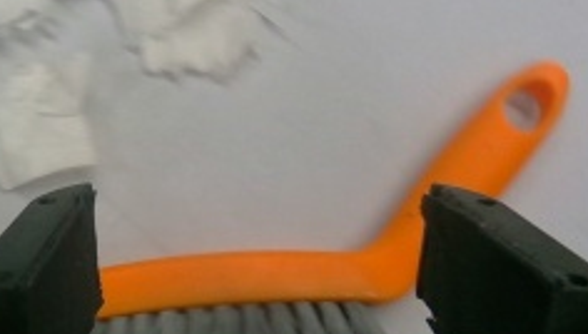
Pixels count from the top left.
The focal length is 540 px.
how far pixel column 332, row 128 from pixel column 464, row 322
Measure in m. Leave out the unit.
0.122
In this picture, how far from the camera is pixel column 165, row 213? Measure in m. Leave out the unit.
0.182
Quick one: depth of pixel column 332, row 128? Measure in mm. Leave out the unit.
205
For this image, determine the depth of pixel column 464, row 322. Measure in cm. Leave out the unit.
9.0
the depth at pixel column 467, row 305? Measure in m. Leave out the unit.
0.090
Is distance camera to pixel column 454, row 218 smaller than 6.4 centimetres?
No
